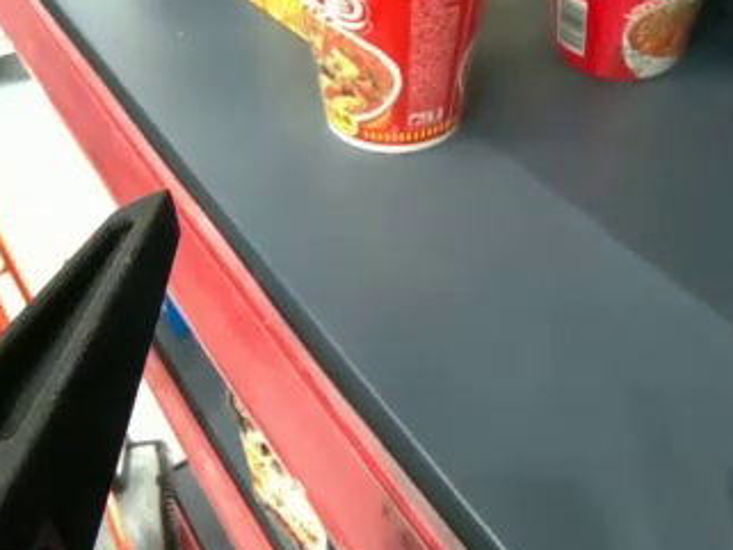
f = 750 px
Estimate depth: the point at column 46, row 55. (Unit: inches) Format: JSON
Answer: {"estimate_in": 18.1}
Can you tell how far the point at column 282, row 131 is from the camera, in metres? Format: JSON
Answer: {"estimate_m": 0.384}
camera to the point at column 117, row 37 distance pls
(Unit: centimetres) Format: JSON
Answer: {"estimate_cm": 45.2}
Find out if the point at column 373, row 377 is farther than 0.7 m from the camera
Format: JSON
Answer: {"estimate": false}
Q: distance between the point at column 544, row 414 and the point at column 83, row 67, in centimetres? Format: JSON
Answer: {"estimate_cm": 31.5}
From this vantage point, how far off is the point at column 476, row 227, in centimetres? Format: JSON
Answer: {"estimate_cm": 33.0}
